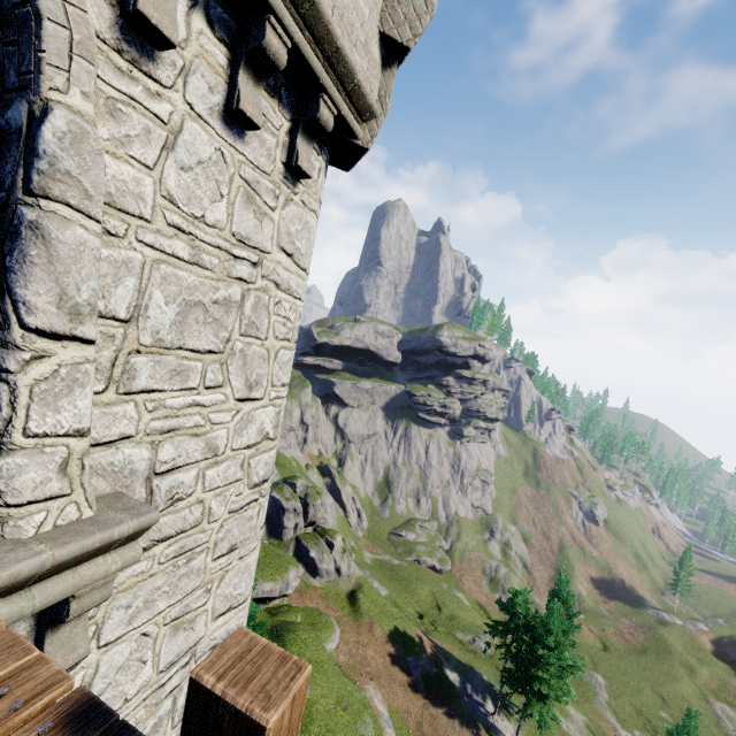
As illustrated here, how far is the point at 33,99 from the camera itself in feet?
7.40

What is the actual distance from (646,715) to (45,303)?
71738 mm

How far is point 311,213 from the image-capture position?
16.7 feet

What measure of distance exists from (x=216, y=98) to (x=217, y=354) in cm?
244

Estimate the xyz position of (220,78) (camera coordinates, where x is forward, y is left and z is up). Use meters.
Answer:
(3.39, 1.36, 2.66)

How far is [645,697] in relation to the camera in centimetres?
4862

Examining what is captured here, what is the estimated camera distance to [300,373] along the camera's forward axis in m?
76.6

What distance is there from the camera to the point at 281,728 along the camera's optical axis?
1229 millimetres

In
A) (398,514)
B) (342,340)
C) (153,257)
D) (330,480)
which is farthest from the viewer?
(342,340)

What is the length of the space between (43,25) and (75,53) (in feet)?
0.56

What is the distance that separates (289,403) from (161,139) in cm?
6672

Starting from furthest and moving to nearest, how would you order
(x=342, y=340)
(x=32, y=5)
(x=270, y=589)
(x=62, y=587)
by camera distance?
(x=342, y=340)
(x=270, y=589)
(x=62, y=587)
(x=32, y=5)

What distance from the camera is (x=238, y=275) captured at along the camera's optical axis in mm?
4078

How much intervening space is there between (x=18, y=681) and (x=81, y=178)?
270 cm

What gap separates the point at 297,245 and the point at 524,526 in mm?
90187

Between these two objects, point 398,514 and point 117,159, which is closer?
point 117,159

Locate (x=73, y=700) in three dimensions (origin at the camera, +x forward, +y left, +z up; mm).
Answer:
(1520, 1218, -1375)

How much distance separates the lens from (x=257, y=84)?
364 centimetres

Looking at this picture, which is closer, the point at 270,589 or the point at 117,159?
the point at 117,159

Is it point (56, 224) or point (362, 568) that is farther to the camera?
point (362, 568)

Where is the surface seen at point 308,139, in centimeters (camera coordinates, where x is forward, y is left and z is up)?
(453, 73, 281)

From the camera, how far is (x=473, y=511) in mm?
78062

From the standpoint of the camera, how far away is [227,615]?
5.14m
